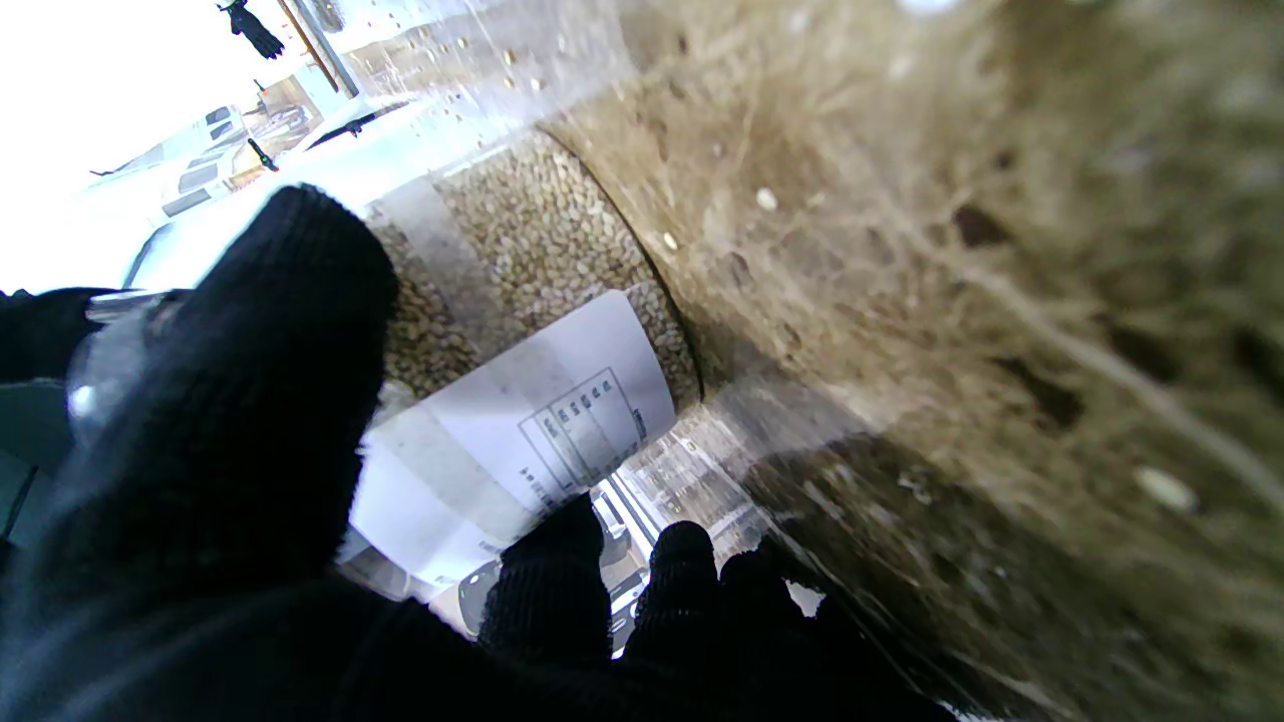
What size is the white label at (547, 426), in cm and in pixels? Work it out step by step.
True size: about 5.9 cm
Edges: (363, 535), (657, 363)
Size in pixels = sqrt((657 - 363)^2 + (535 - 363)^2) = 341 px
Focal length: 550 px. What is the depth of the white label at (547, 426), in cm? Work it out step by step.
Distance = focal length * true size / size in pixels = 550 * 5.9 / 341 = 9.5 cm
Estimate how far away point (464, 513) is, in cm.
9.7
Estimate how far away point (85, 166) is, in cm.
309.8
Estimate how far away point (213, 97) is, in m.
2.986
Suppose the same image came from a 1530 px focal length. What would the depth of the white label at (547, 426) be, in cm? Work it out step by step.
Distance = focal length * true size / size in pixels = 1530 * 5.9 / 341 = 26.5 cm
